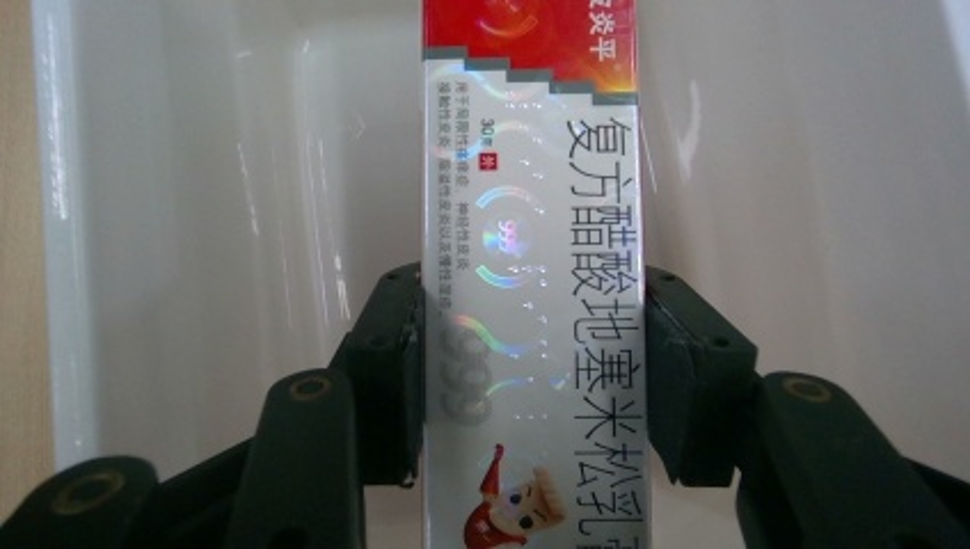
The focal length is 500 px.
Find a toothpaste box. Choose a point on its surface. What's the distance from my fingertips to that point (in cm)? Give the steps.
Where the fingertips would meet: pixel (523, 303), depth ≈ 11.2 cm
Toothpaste box: pixel (534, 268), depth ≈ 8.7 cm
Forward = object depth - fingertip depth = 8.7 - 11.2 = -2.5 cm
Right of the fingertips ≈ 0.0 cm
Down from the fingertips ≈ -0.7 cm
Distance = √(forward² + right² + down²) = √((-2.5)² + 0.0² + (-0.7)²) = 2.6 cm
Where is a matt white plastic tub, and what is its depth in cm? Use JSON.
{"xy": [229, 108], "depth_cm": 21.9}
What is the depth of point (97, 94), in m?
0.21
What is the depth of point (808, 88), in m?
0.24
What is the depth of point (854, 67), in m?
0.24
